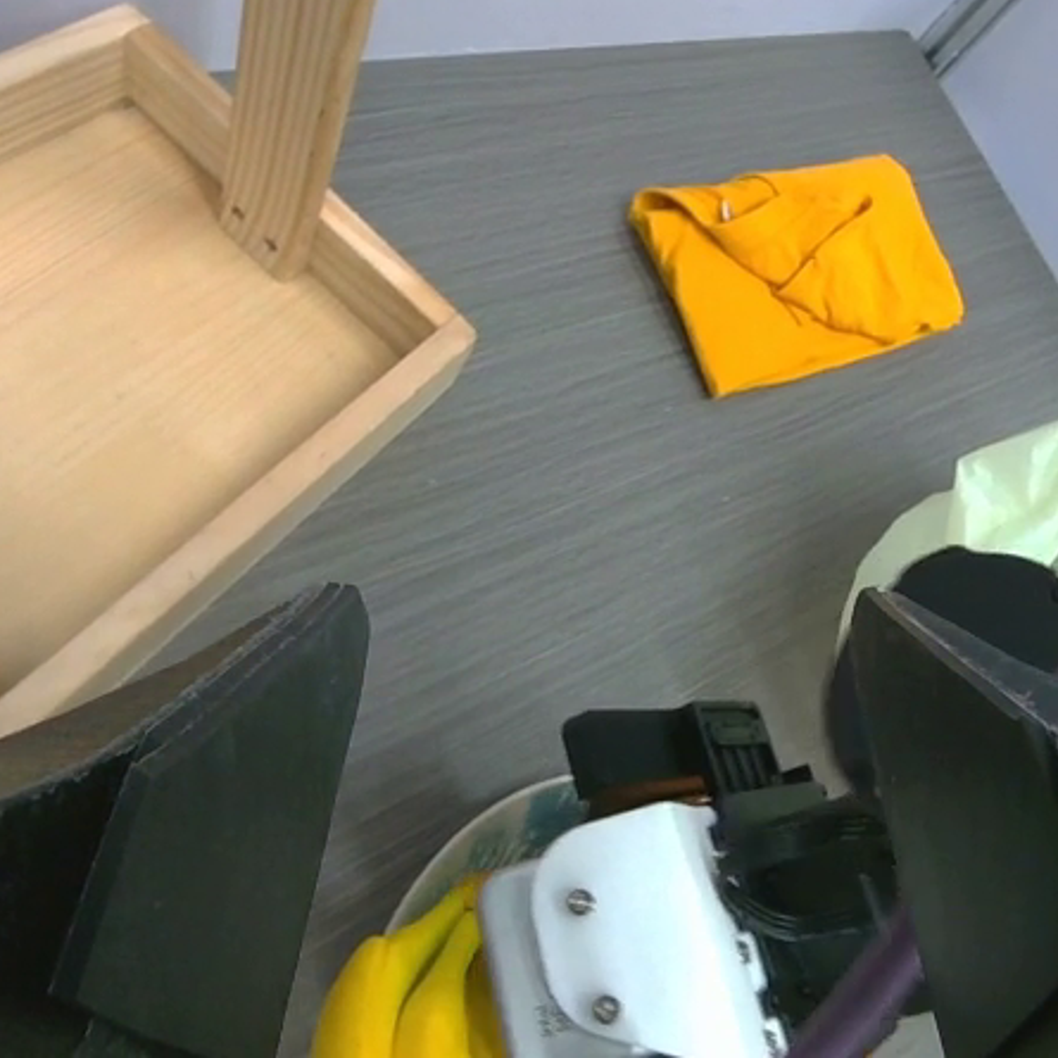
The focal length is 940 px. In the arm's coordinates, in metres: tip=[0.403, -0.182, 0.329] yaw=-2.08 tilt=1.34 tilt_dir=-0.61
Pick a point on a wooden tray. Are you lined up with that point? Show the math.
Wooden tray: pixel (82, 372)
Spot straight below the gripper: (332, 816)
Offset right in the picture ≈ -0.136 m
Offset up in the picture ≈ 0.186 m
Picture right, in the arm's axes = (cos(yaw), sin(yaw)) = (cos(-2.08), sin(-2.08)) = (-0.487, -0.873)
Picture up, in the arm's axes = (-sin(yaw), cos(yaw)) = (0.873, -0.487)
Move = offset right × picture right + offset up × picture up = -0.136 × (-0.487, -0.873) + 0.186 × (0.873, -0.487) = (0.229, 0.028) m
Goal = tip + move = (0.403, -0.182) + (0.229, 0.028) = (0.632, -0.154) m
Distance to move = √(0.229² + 0.028²) = 0.231 m
Lined up (within 0.02 m)? 0.231 ≥ 0.02, so no
